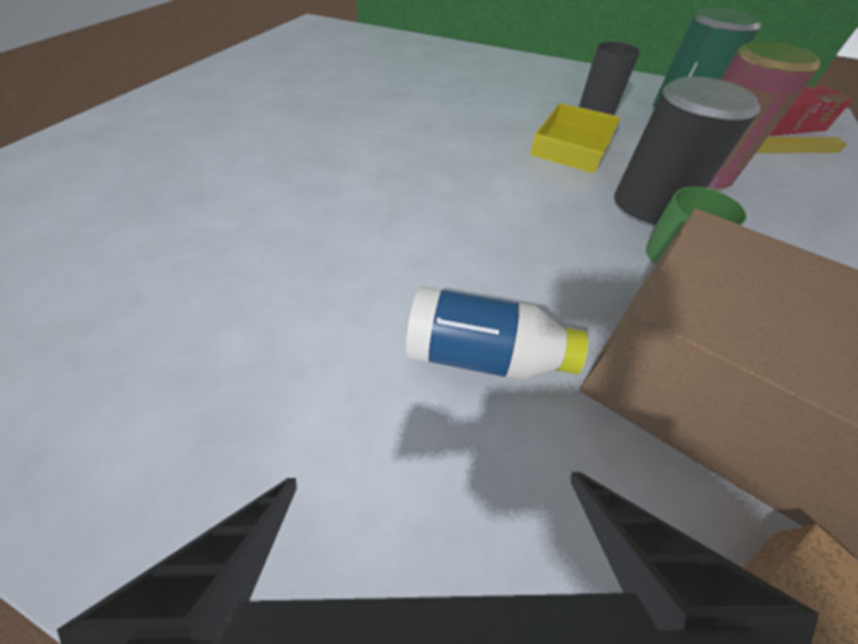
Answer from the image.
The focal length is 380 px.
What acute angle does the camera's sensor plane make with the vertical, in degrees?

around 53 deg

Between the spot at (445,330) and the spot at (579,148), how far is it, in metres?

around 0.32 m

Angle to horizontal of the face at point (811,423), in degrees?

around 90 deg

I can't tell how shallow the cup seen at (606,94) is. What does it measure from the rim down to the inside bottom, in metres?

around 0.07 m

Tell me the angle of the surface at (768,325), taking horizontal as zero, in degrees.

around 0 deg

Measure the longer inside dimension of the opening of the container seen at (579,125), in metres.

around 0.09 m

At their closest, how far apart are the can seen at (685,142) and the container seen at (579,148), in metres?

around 0.04 m

